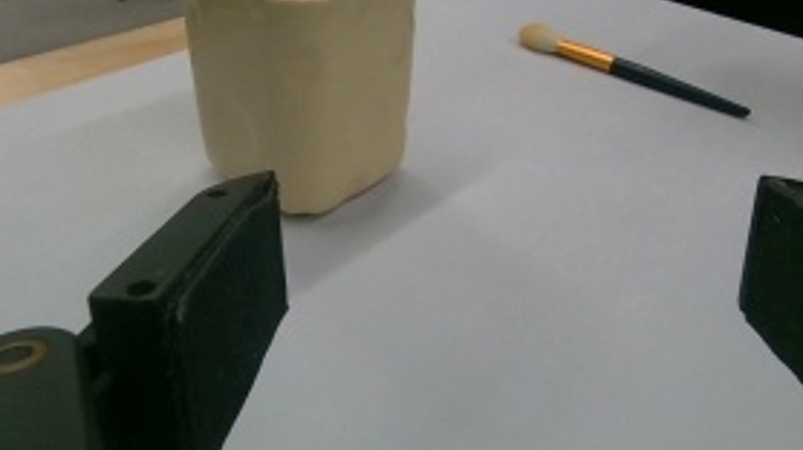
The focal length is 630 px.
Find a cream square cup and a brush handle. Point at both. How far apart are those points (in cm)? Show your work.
Cream square cup: at (333, 90), depth ≈ 26.7 cm
Brush handle: at (631, 70), depth ≈ 46.7 cm
Difference in the image plane ≈ 19.1 cm
Depth difference = 46.7 - 26.7 = 20.0 cm
Straight-line distance = √(difference in the image plane² + depth difference²) = √(19.1² + 20.0²) = 27.7 cm
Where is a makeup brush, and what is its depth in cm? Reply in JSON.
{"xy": [541, 38], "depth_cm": 49.5}
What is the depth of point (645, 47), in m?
0.52
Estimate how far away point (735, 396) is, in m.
0.25
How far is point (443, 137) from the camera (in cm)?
38.2
